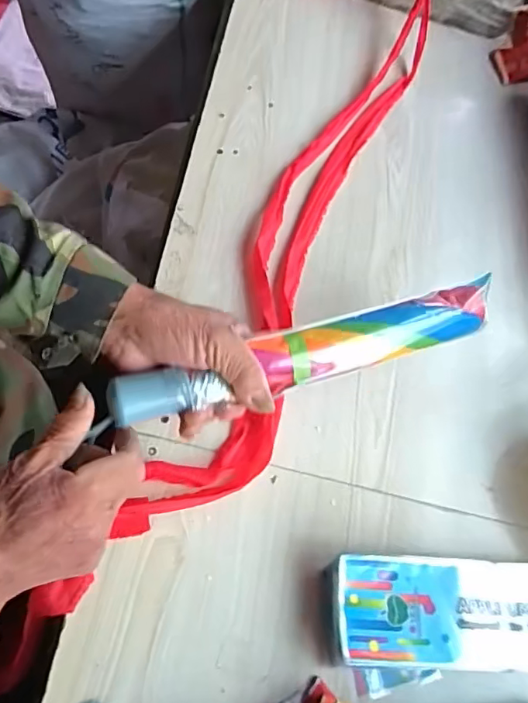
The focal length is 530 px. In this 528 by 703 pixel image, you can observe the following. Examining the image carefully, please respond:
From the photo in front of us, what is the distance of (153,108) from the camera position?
937 millimetres

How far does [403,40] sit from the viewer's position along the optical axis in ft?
2.330

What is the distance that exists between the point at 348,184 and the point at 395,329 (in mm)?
234

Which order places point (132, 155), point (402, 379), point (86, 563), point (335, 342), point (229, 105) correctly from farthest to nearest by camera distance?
point (132, 155) → point (229, 105) → point (402, 379) → point (335, 342) → point (86, 563)

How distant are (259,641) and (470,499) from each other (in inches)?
9.60

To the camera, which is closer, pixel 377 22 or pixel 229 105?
pixel 229 105

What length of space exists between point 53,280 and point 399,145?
1.601ft

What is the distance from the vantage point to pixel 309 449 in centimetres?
51.8

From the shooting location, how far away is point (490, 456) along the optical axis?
566mm

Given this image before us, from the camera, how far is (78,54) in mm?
823

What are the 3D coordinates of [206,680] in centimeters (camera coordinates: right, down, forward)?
(-5.1, 26.8, 42.6)

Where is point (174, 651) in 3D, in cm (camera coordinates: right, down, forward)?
(-7.9, 24.7, 42.8)

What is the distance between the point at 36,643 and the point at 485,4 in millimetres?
909

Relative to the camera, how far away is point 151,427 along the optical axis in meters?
0.483

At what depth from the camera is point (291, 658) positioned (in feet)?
1.465

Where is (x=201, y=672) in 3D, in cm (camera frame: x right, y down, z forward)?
(-5.6, 26.2, 42.7)

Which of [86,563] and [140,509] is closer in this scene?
[86,563]

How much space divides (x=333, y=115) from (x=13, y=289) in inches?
18.18

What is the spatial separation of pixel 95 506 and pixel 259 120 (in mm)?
496

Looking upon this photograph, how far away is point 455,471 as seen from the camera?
1.804ft

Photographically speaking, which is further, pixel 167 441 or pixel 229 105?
pixel 229 105

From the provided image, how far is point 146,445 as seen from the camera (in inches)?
18.76

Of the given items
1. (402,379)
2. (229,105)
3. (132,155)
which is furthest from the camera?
(132,155)
